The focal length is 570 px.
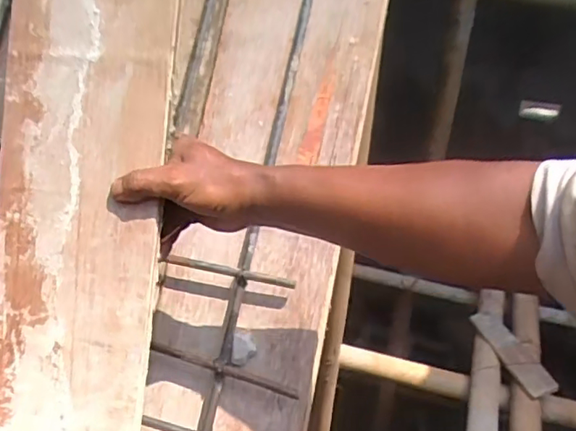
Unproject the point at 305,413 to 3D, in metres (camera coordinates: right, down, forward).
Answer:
(0.018, 0.208, 0.597)

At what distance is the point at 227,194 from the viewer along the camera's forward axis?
1.495ft

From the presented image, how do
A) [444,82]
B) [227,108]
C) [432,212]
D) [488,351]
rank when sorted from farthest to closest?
[488,351] > [444,82] > [227,108] > [432,212]

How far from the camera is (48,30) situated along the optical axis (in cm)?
48.8

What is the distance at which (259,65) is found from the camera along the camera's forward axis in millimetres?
675

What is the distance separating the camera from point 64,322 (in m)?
0.488

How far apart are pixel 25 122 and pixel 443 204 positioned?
0.355m

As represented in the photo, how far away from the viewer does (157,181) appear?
450 millimetres

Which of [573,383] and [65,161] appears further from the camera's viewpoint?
[573,383]

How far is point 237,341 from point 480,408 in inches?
49.07

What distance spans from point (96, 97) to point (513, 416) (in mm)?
1491

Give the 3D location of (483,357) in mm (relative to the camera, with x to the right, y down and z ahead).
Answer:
(594, 432, 1719)

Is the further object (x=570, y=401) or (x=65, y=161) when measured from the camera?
(x=570, y=401)

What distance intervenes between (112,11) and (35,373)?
0.316 meters

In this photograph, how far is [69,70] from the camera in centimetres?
48.7

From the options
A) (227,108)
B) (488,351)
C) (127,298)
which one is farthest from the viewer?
(488,351)

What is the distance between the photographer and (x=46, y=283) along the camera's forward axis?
494 mm

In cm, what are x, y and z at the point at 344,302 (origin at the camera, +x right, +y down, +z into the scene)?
(16.0, 24.7, 160.9)

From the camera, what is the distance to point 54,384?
1.621 ft

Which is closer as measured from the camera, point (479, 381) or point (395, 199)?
point (395, 199)

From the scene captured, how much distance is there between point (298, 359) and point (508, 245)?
0.300 meters

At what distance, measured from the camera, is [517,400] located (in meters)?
1.597

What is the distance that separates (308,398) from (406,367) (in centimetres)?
126.4
